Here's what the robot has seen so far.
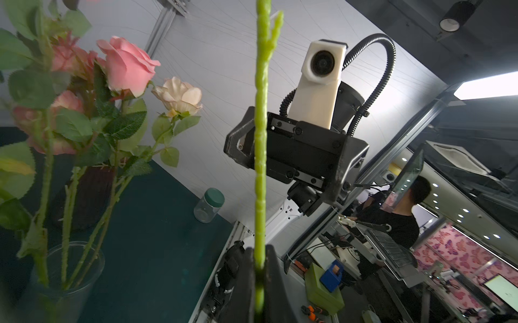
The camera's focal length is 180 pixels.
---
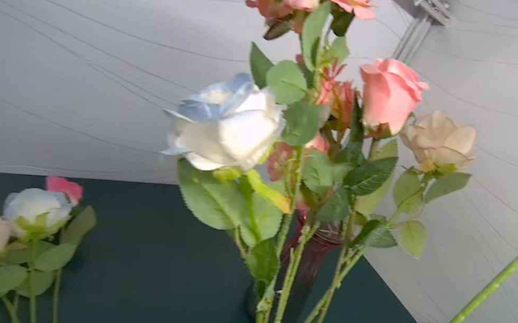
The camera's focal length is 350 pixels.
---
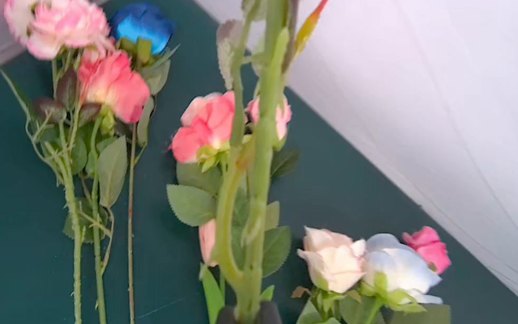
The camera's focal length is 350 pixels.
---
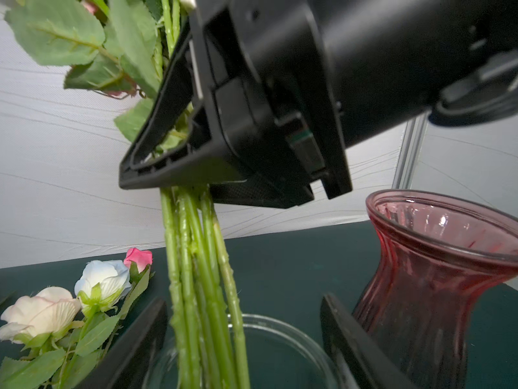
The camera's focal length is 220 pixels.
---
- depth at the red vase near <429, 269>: 14.7 cm
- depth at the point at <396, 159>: 62.0 cm
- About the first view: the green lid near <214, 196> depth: 69.5 cm
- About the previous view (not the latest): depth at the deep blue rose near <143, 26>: 36.2 cm
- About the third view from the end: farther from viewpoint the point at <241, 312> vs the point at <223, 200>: the point at <241, 312>
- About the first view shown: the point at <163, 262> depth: 50.1 cm
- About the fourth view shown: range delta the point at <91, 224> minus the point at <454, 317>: 26.1 cm
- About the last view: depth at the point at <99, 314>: 29.3 cm
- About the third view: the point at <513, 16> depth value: 33.4 cm
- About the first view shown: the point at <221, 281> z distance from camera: 53.9 cm
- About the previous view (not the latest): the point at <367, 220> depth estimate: 46.5 cm
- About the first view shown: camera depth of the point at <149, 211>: 59.6 cm
